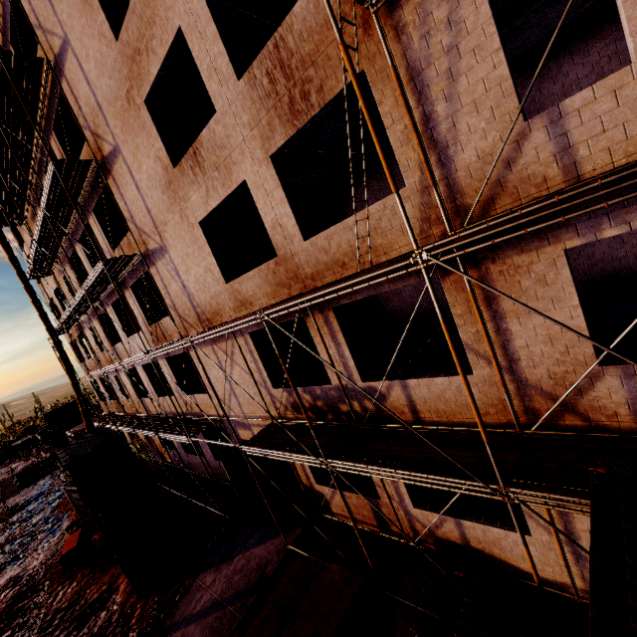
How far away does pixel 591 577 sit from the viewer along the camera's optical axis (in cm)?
286

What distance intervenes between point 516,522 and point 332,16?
25.7 ft

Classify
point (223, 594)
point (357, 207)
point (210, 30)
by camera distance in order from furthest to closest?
1. point (357, 207)
2. point (223, 594)
3. point (210, 30)

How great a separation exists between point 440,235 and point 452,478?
4401 mm

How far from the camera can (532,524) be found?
22.7 ft

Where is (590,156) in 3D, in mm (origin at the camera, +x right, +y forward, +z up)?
(3746, 4383, 2226)

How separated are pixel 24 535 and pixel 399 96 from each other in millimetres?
33258

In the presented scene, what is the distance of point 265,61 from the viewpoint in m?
6.92

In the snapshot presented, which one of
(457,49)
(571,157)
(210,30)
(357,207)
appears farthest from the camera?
(357,207)

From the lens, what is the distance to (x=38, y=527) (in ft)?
73.7

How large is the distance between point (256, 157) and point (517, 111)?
569 centimetres

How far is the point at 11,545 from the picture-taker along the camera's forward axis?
21.2 meters

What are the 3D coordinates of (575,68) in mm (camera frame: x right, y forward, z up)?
(7744, 9586, 7534)

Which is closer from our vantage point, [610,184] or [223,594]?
[610,184]

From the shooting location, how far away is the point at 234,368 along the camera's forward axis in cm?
1252

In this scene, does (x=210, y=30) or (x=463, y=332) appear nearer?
(x=463, y=332)

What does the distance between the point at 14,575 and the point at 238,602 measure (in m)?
15.8

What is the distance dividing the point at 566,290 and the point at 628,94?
102 inches

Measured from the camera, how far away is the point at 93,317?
72.2ft

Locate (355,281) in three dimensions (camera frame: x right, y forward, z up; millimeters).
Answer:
(631, 5383, 631)

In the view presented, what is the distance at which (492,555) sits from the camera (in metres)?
7.93

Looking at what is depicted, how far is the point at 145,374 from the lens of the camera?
63.8ft

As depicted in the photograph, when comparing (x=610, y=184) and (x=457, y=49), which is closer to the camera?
(x=610, y=184)
